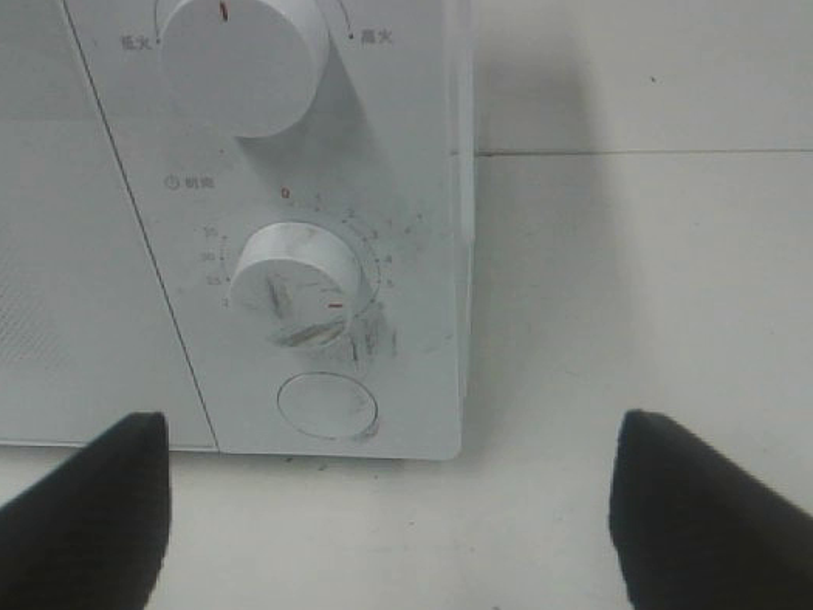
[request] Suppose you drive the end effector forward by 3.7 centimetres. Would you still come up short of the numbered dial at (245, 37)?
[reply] yes
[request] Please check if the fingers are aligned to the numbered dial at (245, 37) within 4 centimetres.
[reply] no
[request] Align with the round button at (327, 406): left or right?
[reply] left
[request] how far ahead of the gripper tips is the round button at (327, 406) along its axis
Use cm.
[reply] 13.8 centimetres
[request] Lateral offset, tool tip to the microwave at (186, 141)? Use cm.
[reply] left: 5.4 centimetres
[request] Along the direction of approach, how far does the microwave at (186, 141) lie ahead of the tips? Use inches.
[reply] 4.3 inches
